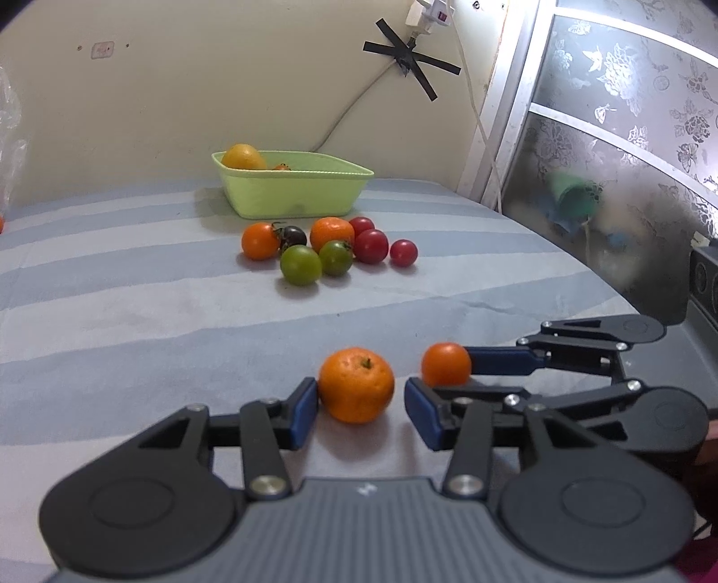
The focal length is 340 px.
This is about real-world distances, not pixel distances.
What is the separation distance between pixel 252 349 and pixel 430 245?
0.794 ft

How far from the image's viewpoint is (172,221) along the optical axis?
29.5 cm

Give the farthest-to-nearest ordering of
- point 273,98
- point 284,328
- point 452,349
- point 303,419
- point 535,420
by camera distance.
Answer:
point 273,98
point 284,328
point 452,349
point 303,419
point 535,420

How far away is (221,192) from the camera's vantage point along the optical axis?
1.285ft

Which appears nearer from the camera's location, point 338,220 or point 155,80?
point 338,220

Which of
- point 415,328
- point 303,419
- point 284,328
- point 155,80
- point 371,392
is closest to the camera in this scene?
point 303,419

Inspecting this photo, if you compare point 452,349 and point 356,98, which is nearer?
point 452,349

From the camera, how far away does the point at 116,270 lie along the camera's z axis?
0.684ft

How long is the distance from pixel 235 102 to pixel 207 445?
50.1cm

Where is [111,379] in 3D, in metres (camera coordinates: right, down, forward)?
(-0.136, 0.039, 0.137)

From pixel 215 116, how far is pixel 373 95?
0.278m

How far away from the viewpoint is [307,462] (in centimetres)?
13.6

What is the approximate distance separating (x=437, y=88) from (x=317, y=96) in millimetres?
265

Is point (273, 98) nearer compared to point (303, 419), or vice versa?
point (303, 419)

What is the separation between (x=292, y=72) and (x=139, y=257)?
0.384 meters

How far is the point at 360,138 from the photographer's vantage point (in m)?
0.558

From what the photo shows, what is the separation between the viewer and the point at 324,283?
0.831ft

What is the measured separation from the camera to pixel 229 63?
0.361 m

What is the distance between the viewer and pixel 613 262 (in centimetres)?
54.1

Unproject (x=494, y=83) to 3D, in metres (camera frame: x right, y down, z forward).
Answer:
(0.295, -0.514, 0.600)

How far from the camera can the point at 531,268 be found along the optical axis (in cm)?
38.3

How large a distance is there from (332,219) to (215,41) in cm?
35.9

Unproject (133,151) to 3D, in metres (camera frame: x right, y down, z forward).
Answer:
(-0.340, -0.228, 0.360)
